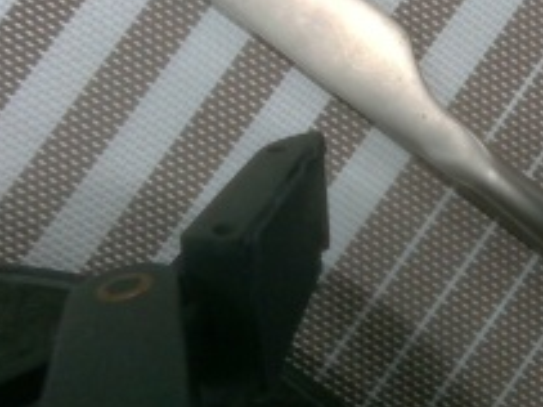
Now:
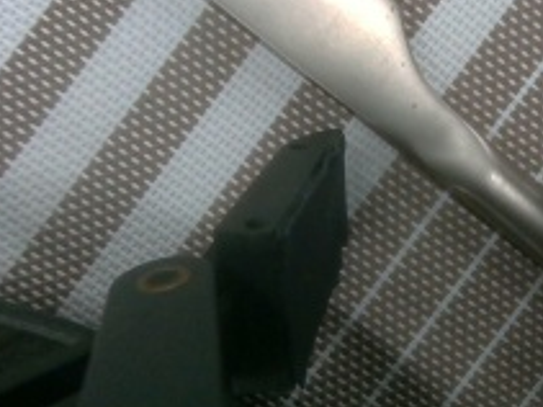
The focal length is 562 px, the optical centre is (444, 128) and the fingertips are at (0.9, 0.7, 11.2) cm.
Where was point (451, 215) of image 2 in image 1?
[456, 207]
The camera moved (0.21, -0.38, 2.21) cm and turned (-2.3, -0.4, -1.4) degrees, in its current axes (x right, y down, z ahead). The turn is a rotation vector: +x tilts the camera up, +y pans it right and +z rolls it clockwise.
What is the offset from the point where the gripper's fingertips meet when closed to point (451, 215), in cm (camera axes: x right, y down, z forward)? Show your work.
Match in image 1: (456, 207)
Lens distortion: small
With the camera's turn undone = (456, 207) rotated by (2.3, 0.4, 1.4) degrees = (458, 184)
Disparity in y = 184 - 215 = -31 px
Pixels from centre = 184 - 128 = 56 px
Depth = (focal length · move down - pixels from centre · move ahead) / disparity = (562 · (-0.38) - 56 · 2.21) / (-31) = (-213.56 - 123.76) / (-31) = -337.32 / (-31) = 10.9 cm
Right of the camera = (x - centre x) · depth / focal length = (451 - 444) · 10.9 / 562 = 0.1 cm
Down from the camera = (y - centre y) · depth / focal length = (215 - 128) · 10.9 / 562 = 1.7 cm
Offset = (right, down, depth) - fingertips = (0.1, 1.7, 10.9) - (0.9, 0.7, 11.2) = (-0.8, 1.0, -0.3) cm
Is that point where the fingertips would close? yes
